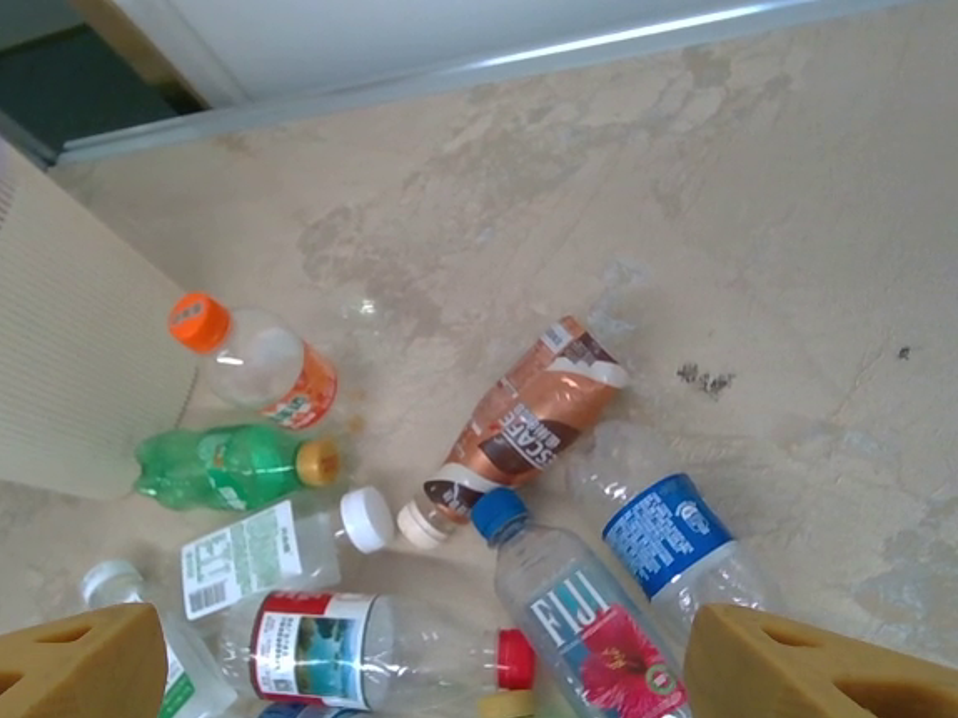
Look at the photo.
nearer the camera, the green bottle at (236, 468) or the orange cap at (199, 321): orange cap
the orange cap at (199, 321) width, estimated (cm): 3.2
the green bottle at (236, 468) width (cm): 5.8
